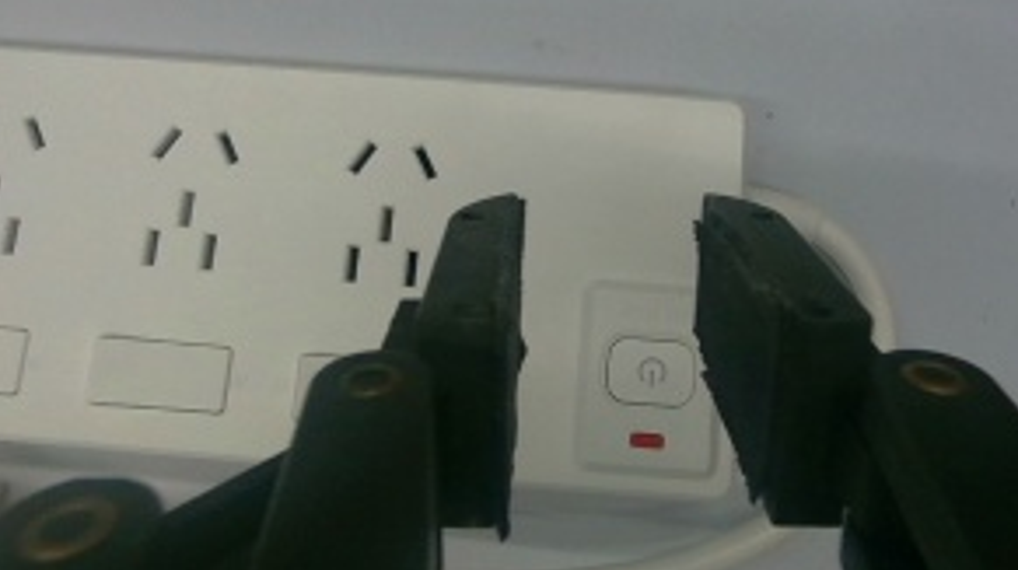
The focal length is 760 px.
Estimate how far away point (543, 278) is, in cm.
15.9
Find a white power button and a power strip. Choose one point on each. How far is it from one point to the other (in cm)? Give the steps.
White power button: at (652, 365), depth ≈ 15.4 cm
Power strip: at (117, 232), depth ≈ 16.2 cm
Offset in the image plane ≈ 11.7 cm
Depth offset = 16.2 - 15.4 = 0.8 cm
Distance = √(offset in the image plane² + depth offset²) = √(11.7² + 0.8²) = 11.7 cm
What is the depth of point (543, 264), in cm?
16.0
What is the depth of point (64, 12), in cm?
19.7
